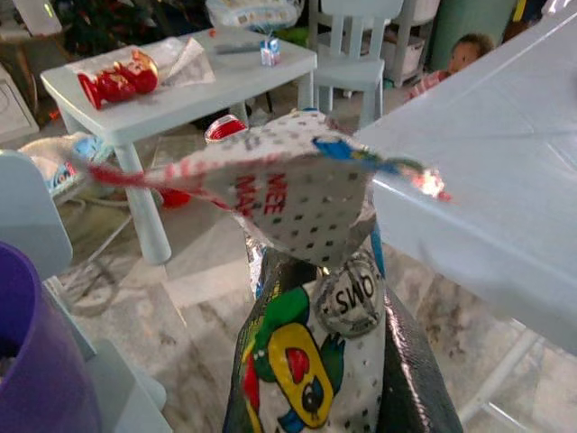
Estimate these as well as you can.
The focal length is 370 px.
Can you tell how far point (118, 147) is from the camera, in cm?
90.3 cm
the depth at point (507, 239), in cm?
18.4 cm
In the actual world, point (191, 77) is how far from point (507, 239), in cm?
107.1 cm
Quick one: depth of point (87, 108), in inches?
37.2 in
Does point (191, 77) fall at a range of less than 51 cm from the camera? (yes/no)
No
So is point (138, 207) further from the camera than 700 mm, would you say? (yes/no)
Yes
